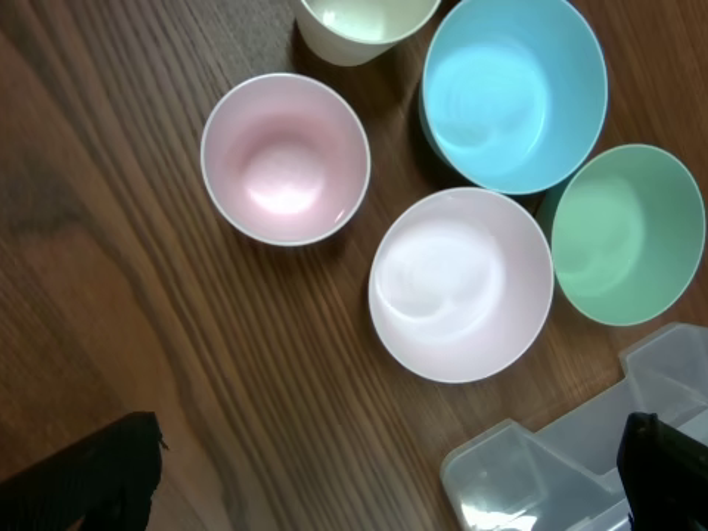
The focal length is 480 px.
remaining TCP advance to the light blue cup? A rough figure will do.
Roughly 0.27 m.
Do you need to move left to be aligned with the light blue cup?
No
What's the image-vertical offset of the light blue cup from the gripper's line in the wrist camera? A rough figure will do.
Looks like 0.04 m up.
